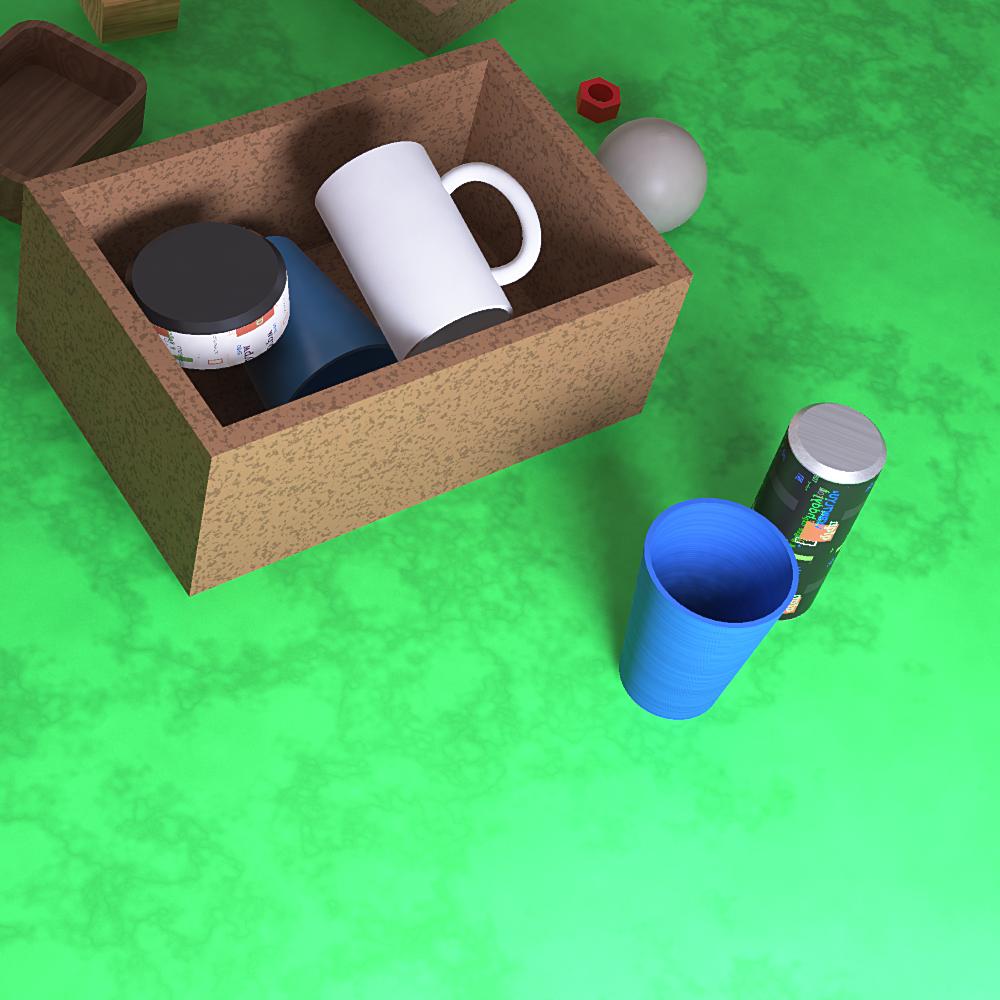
farther from lens, the mug at pixel (x=421, y=245) or the tray at pixel (x=60, y=106) - The tray.
width across the mug at pixel (x=421, y=245) - 0.3 ft.
depth of the can at pixel (x=212, y=293) - 4.1 ft.
the cup at pixel (x=713, y=582) measured length - 0.4 ft.
